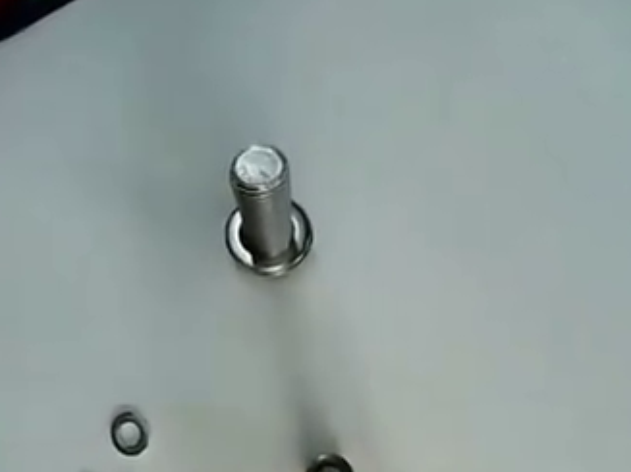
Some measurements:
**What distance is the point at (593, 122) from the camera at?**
around 246 millimetres

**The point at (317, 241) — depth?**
around 192 millimetres

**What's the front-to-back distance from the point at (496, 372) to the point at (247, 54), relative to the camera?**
around 82 millimetres

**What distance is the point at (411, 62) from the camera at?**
around 252 millimetres

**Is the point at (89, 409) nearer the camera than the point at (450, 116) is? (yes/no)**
yes

